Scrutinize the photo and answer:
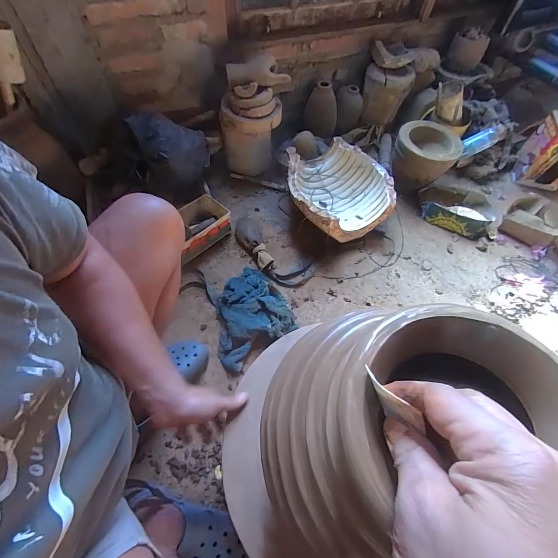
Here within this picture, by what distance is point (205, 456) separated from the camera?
0.68 meters

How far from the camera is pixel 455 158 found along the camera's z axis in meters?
0.98

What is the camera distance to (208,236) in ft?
3.04

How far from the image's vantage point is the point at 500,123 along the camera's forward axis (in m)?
1.13

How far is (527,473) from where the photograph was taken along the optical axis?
0.11 metres

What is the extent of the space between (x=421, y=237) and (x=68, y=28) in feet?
3.89

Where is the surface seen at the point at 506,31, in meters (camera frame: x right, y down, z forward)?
(0.905, -0.983, 1.192)

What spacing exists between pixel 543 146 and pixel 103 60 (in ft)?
4.78

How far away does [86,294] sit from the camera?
0.38 m

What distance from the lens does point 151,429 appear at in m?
0.69

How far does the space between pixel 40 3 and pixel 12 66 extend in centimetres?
17.8

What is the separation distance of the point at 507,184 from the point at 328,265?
2.785 feet

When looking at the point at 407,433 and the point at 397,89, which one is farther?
the point at 397,89

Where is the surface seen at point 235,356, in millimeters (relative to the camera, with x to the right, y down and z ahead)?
(-113, 202, 781)

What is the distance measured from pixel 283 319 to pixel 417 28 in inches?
47.31

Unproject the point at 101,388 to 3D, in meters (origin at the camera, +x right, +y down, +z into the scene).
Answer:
(-0.208, 0.128, 0.350)

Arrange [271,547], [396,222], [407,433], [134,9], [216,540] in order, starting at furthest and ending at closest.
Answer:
[396,222] > [134,9] > [216,540] > [271,547] > [407,433]

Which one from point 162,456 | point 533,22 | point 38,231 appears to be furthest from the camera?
point 533,22

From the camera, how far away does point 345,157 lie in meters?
1.04

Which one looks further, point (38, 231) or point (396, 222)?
point (396, 222)

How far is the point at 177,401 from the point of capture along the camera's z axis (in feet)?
1.36

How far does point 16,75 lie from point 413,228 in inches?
46.76
